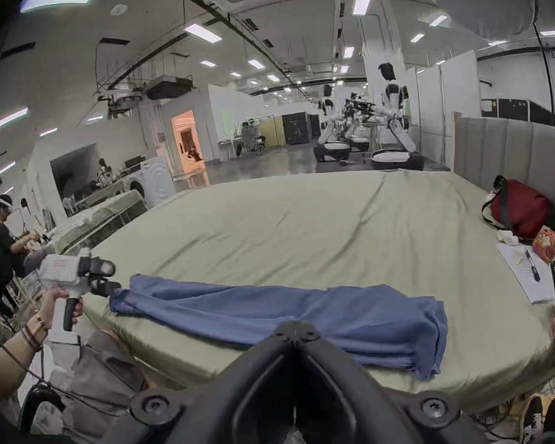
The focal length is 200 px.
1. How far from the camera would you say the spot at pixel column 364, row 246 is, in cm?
Approximately 44.6 cm.
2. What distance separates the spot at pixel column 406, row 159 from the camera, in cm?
The depth is 207.0 cm.
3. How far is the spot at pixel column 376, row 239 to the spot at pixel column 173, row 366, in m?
Straight line: 0.518 m.
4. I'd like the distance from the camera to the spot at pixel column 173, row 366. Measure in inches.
It's roughly 10.5 in from the lens.
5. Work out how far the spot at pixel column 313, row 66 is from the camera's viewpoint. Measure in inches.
Maybe 262.9 in.
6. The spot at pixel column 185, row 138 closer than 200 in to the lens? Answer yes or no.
no
